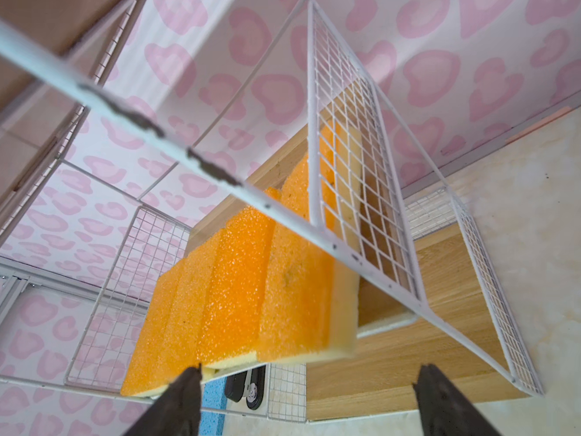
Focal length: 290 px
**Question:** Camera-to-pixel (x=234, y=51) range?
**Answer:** About 35.8 centimetres

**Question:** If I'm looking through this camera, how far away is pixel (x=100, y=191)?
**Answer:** About 56.7 centimetres

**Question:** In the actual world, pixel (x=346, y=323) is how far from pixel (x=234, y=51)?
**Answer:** About 34.3 centimetres

